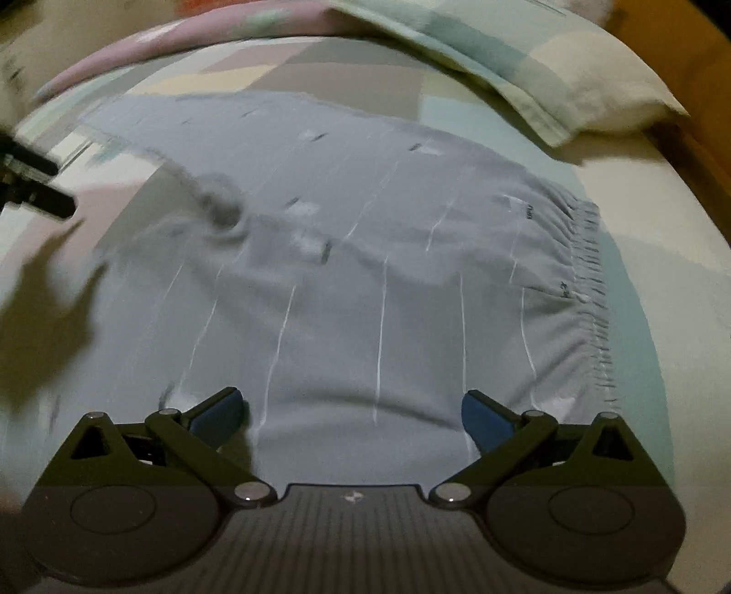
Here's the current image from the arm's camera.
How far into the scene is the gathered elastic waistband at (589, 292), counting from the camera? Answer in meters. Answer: Roughly 0.165 m.
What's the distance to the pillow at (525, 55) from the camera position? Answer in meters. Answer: Roughly 0.282 m.
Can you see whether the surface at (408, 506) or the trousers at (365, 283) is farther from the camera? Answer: The trousers at (365, 283).
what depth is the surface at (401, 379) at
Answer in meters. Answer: Roughly 0.141 m.
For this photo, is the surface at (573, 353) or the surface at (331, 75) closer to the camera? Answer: The surface at (573, 353).
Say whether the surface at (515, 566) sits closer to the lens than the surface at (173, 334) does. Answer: Yes.
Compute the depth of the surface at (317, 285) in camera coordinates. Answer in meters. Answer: Roughly 0.169 m.
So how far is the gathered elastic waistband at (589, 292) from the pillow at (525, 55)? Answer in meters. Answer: Roughly 0.329 m.
